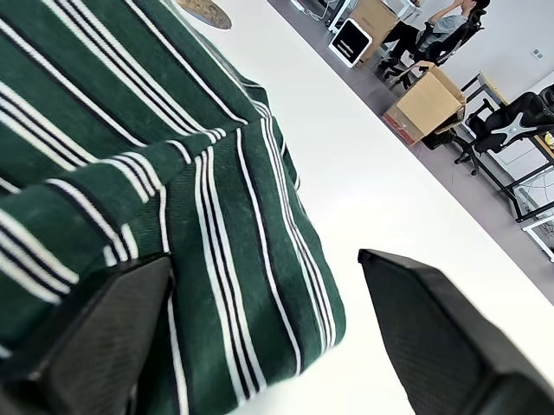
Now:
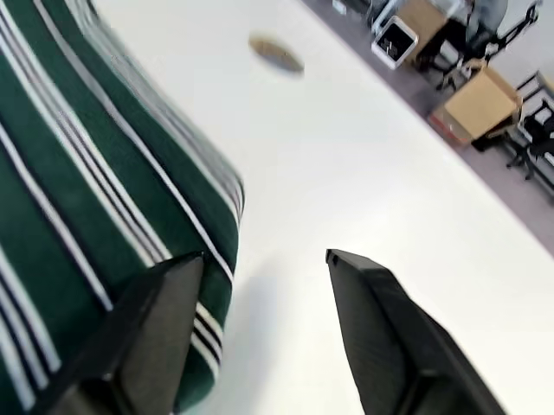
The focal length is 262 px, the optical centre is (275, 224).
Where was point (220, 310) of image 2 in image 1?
moved
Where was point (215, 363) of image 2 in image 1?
moved
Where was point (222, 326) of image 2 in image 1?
moved
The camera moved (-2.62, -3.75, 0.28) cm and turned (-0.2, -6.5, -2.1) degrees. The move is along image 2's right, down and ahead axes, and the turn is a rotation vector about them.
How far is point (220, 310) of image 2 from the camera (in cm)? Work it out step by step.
In image 1: it moved, so can't triangulate
Estimated depth ≈ 10.1 cm
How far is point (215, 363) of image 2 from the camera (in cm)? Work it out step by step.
In image 1: it moved, so can't triangulate
Estimated depth ≈ 9.2 cm
